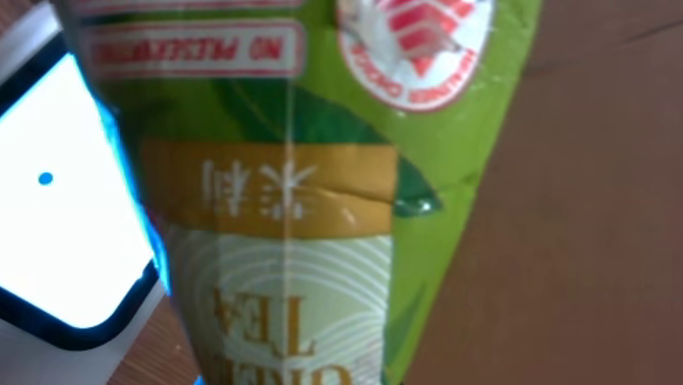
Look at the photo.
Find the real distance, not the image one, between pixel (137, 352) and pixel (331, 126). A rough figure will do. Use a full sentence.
The vector from pixel (137, 352) to pixel (331, 126) has a length of 20 centimeters.

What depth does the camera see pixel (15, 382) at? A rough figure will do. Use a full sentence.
In camera coordinates, pixel (15, 382) has a depth of 11 centimeters.

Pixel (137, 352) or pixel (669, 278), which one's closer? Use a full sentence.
Of pixel (669, 278) and pixel (137, 352), the lower depth value goes to pixel (137, 352).

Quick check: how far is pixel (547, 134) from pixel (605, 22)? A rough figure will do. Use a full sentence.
The actual distance between pixel (547, 134) and pixel (605, 22) is close to 6 centimeters.

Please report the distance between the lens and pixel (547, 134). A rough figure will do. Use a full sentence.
From the viewpoint of this photo, pixel (547, 134) is 23 centimeters away.

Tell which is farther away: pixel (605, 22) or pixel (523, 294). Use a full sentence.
Between pixel (605, 22) and pixel (523, 294), the greater distance from the camera belongs to pixel (523, 294).

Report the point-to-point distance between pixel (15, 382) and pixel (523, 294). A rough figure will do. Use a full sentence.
The Euclidean distance from pixel (15, 382) to pixel (523, 294) measures 31 centimeters.

